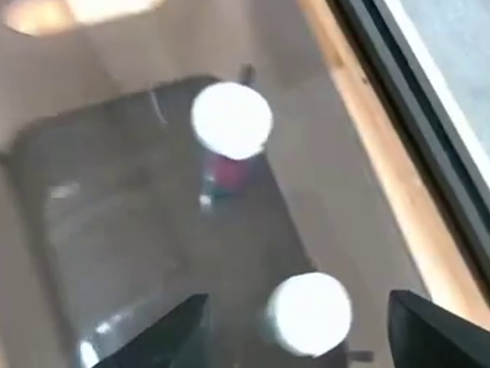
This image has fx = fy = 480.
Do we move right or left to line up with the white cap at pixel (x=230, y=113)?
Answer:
Should be left.
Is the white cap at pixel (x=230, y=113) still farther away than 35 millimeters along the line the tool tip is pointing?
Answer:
yes
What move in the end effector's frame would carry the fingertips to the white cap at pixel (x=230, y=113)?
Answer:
You'd move 23 millimeters to the left, 36 millimeters up and 82 millimeters forward.
